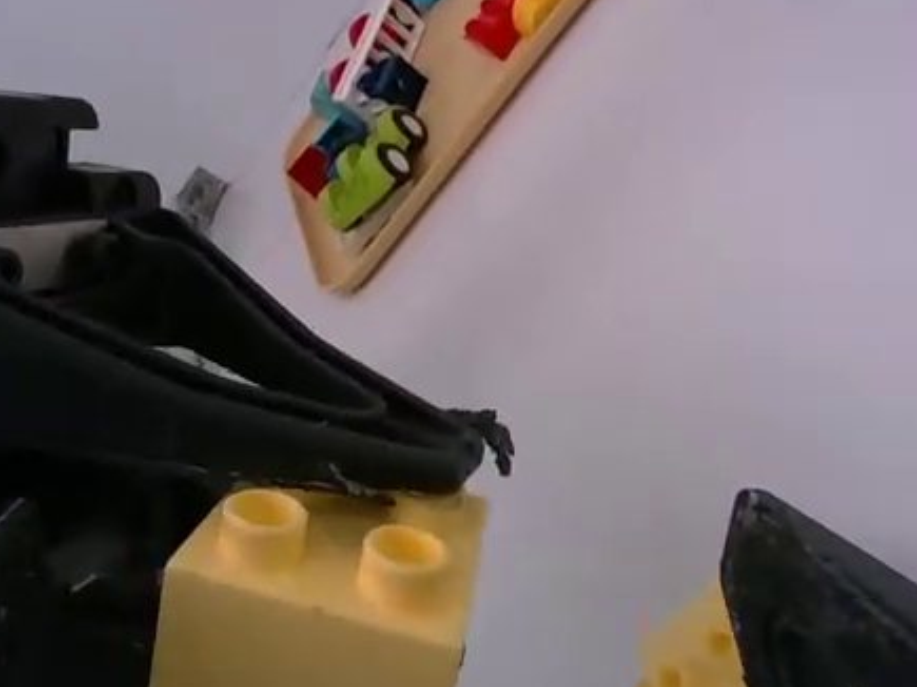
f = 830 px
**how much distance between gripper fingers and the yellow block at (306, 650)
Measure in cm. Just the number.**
1.5

